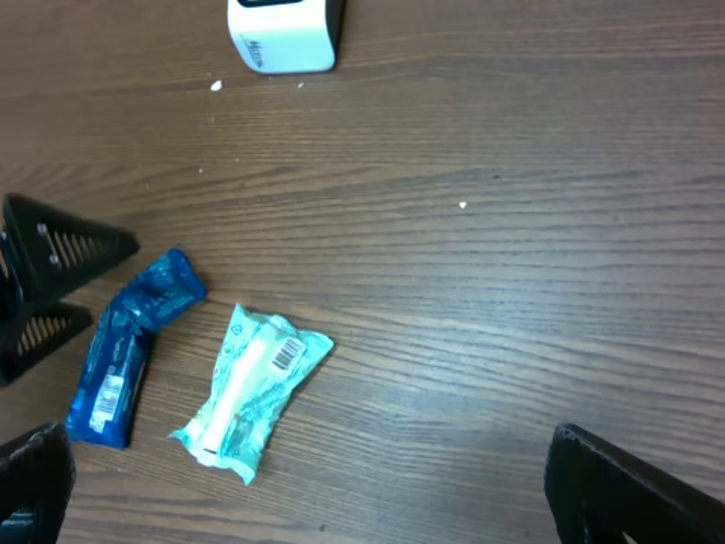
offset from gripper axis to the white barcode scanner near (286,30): Left 2 cm; up 8 cm.
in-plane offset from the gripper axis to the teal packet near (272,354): Left 3 cm; down 14 cm.
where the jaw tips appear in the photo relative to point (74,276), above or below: Below.
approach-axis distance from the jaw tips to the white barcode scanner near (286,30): 38 cm.
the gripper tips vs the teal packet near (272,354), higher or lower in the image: Lower.
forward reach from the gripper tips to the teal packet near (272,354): 23 cm.
